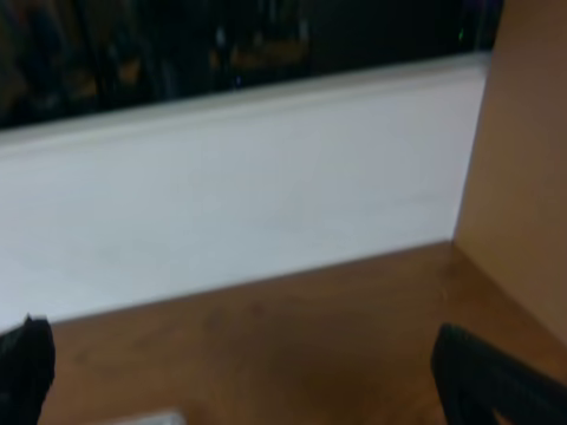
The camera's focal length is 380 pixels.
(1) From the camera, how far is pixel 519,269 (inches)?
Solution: 27.7in
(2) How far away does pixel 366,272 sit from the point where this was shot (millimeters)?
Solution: 797mm
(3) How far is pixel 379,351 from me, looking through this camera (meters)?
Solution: 0.640m
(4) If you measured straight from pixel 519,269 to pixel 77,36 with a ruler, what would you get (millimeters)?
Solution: 824mm
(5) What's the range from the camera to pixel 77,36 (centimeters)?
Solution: 55.5cm
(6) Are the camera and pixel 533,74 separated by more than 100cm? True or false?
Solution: false
